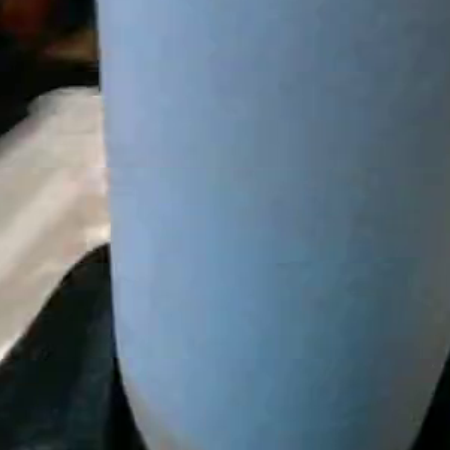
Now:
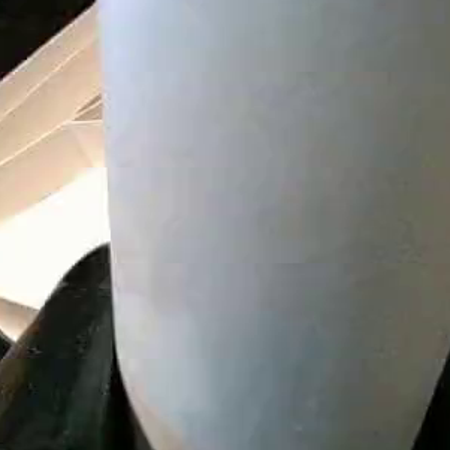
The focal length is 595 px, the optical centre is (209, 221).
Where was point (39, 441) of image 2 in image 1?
on the gripper
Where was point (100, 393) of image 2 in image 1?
on the gripper
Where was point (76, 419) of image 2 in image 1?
on the gripper
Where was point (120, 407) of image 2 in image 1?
on the gripper
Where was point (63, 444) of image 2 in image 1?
on the gripper
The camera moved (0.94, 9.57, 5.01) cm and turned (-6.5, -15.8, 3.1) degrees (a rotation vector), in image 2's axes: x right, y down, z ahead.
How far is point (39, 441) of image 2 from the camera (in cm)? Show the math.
Match in image 1: it moves with the camera, so can't triangulate
Depth by eye ≈ 6.1 cm
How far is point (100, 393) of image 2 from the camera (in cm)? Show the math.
Match in image 1: it moves with the camera, so can't triangulate
Depth by eye ≈ 6.8 cm
